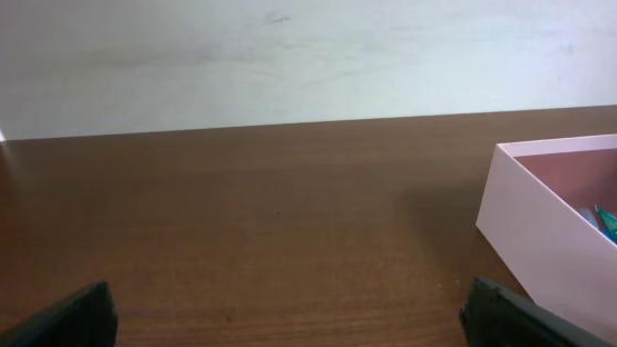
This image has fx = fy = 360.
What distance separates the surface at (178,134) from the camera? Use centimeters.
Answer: Approximately 61.4 centimeters.
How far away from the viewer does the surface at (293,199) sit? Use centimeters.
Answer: Roughly 42.8 centimeters from the viewpoint.
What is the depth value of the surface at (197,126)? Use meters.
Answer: Estimated at 0.625 meters.
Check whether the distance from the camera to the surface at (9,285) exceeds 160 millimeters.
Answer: Yep
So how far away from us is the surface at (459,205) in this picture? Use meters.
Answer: About 0.404 meters from the camera.
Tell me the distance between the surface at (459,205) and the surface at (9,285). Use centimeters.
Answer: 46.2 centimeters
